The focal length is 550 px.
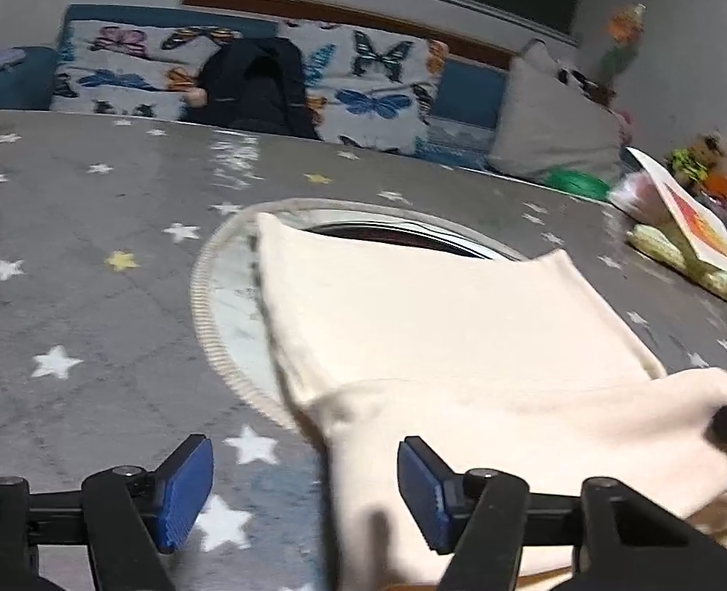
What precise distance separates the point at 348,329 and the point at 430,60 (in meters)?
1.752

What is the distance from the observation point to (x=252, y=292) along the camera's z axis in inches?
13.24

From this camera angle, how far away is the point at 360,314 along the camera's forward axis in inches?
13.18

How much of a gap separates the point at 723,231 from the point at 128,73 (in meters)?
1.674

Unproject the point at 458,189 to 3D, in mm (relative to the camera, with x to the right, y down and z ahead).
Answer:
(109, -121, 609)

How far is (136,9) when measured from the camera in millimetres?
1587

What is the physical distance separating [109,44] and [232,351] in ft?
5.573

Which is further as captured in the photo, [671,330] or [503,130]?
[503,130]

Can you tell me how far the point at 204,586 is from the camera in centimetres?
16.4

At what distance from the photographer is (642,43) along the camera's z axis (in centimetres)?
216.1

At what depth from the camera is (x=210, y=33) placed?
1610 mm

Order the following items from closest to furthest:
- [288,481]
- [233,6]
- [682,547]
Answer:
1. [682,547]
2. [288,481]
3. [233,6]

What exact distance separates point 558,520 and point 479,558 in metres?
0.032

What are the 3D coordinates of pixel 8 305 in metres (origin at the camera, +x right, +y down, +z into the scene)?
(-0.198, 0.004, 0.257)

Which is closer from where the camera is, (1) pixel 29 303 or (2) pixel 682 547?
(2) pixel 682 547

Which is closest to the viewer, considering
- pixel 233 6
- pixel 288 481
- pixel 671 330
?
pixel 288 481

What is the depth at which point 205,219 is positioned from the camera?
1.300 ft

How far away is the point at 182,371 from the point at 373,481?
0.366ft

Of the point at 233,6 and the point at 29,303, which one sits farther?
the point at 233,6

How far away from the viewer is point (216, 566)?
0.173m

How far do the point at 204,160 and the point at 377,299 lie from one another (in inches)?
10.31

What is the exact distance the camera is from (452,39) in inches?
83.78

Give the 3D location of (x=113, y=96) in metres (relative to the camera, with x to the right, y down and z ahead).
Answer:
(-0.752, -0.622, 1.462)
